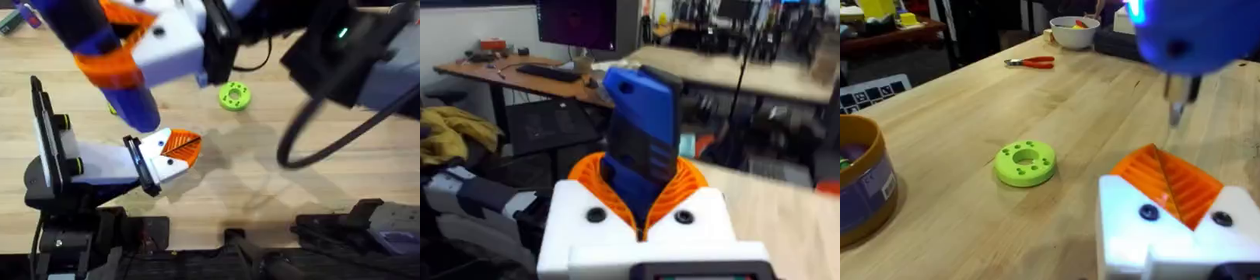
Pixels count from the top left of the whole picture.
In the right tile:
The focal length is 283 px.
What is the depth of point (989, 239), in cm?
32.3
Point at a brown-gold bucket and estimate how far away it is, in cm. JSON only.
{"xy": [858, 187], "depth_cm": 28.3}
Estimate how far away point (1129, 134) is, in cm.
50.5
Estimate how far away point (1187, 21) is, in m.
0.069
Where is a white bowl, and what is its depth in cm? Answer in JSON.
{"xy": [1072, 31], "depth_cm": 80.5}
